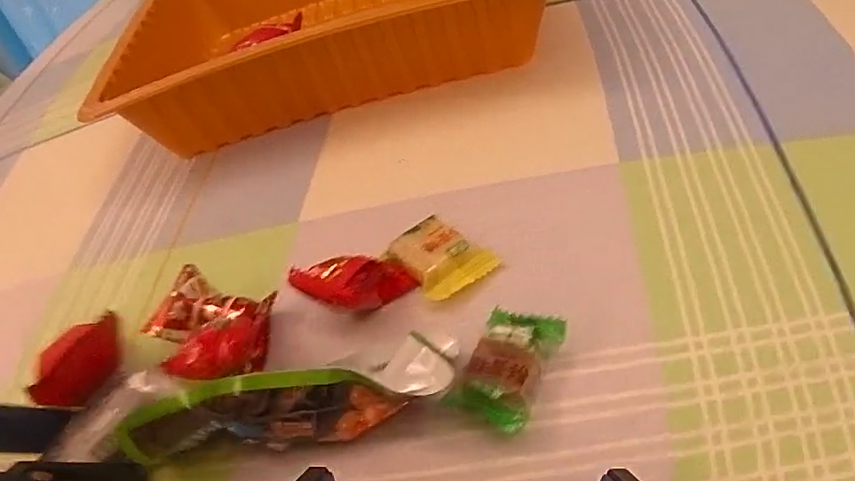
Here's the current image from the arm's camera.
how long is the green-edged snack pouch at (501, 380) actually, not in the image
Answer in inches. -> 1.4 inches
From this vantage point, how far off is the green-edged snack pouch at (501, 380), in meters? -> 0.200 meters
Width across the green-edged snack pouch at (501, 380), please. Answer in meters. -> 0.022 meters
